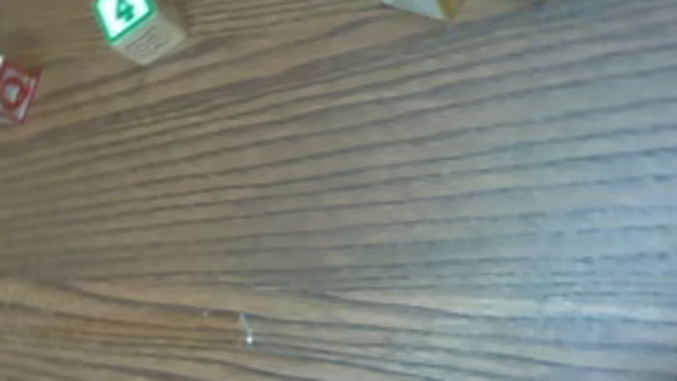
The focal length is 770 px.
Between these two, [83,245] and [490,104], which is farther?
[83,245]

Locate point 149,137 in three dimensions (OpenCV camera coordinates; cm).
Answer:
(-9.3, -2.6, 36.2)

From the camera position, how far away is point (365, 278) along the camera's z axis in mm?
315

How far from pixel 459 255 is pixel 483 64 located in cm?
7.7

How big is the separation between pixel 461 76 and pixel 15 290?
242 millimetres

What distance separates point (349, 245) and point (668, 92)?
0.428ft

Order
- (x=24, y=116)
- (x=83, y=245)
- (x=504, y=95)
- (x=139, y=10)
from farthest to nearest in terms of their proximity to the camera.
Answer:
(x=24, y=116)
(x=83, y=245)
(x=139, y=10)
(x=504, y=95)

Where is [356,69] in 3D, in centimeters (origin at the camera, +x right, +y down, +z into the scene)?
(0.6, -5.2, 33.4)

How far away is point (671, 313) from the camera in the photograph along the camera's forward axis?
10.96 inches

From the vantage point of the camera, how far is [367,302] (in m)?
0.312

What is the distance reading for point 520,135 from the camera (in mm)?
306

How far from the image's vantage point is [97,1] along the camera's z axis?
351 millimetres

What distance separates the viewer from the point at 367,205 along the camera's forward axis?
0.320 m

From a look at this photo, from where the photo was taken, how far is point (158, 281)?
346mm

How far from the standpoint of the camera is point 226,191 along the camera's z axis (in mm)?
343

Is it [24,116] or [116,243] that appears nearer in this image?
[116,243]

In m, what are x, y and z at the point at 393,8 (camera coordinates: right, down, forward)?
(0.023, -0.079, 0.333)

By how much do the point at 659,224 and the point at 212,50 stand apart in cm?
20.2

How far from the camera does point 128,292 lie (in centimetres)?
35.0

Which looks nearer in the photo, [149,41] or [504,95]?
[504,95]

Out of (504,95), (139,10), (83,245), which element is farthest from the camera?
(83,245)

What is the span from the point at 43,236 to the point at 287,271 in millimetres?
137

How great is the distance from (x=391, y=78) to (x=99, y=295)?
0.169 m
